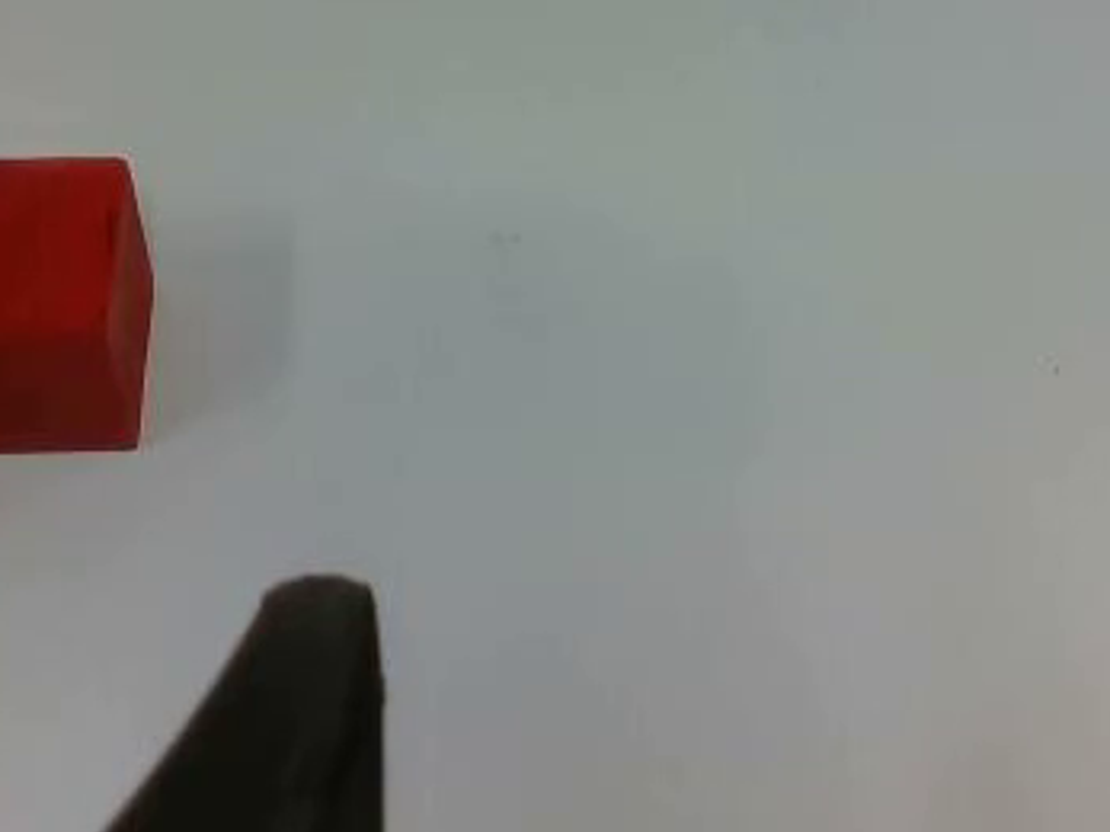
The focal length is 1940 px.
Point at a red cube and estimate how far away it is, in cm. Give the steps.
Position in the image: (11, 331)
Opposite edges: (14, 161), (14, 449)
Apparent size = 449 − 161 = 288 px
True size ≈ 6.5 cm
Distance from the camera = focal length × true size / apparent size = 1940 × 6.5 / 288 = 43.8 cm
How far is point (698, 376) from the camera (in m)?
0.45
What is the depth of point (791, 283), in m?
0.47
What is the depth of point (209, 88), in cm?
51.5
